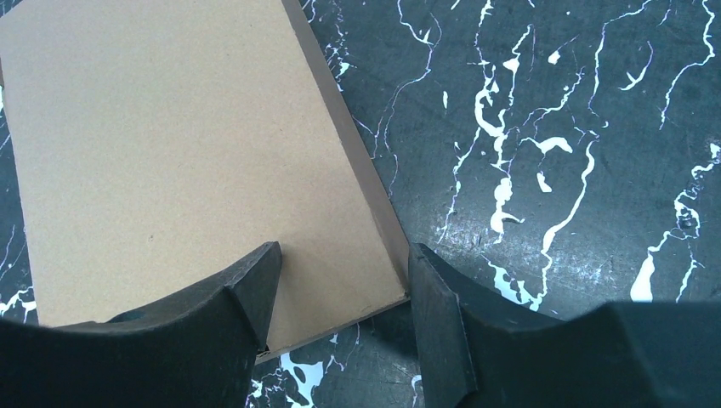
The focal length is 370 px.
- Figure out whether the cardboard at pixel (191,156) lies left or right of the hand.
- Left
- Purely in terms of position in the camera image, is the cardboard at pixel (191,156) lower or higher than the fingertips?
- Higher
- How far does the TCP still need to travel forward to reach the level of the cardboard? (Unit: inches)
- Approximately 1.9 inches
